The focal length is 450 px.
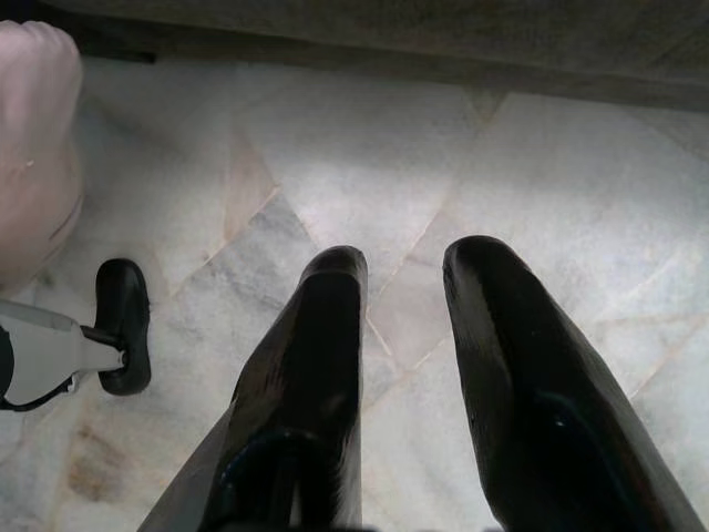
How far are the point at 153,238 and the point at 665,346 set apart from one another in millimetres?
762

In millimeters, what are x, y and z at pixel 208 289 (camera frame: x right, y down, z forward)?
(-213, 53, 648)

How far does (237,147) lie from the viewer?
648 mm

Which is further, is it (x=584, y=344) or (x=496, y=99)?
(x=496, y=99)

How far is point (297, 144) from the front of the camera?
0.645 m

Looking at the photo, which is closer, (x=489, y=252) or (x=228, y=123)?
(x=489, y=252)

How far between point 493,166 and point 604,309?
26.3cm

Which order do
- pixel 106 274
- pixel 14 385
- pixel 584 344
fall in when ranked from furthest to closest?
1. pixel 106 274
2. pixel 14 385
3. pixel 584 344

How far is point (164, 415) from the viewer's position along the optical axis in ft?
2.125

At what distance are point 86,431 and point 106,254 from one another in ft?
0.866

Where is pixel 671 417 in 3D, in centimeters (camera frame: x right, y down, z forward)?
(46.0, 23.9, 64.2)

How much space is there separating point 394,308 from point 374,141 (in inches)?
9.56

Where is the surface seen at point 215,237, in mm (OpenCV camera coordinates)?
(-203, -23, 647)

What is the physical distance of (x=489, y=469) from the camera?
7.3cm

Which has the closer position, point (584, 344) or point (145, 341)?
point (584, 344)

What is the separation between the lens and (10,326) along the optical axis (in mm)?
387

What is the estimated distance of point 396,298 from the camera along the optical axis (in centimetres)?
64.5

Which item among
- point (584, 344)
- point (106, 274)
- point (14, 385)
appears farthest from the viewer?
point (106, 274)

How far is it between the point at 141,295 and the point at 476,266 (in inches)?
25.23

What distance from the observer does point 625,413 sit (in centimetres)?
6.3

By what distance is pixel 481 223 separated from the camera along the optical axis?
25.32 inches

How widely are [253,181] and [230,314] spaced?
19.6 cm

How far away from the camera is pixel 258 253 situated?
2.122 feet
